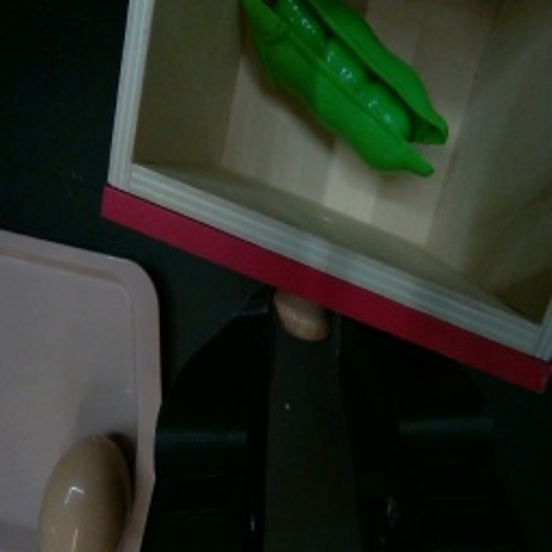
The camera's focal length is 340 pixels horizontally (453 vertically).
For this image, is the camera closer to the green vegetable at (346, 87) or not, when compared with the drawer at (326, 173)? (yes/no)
yes
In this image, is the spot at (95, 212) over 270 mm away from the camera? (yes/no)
no
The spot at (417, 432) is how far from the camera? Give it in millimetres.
70 mm
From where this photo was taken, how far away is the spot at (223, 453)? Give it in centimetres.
7.1 cm
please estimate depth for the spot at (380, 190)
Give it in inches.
5.7 in
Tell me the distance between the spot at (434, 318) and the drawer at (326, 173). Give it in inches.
3.0 in
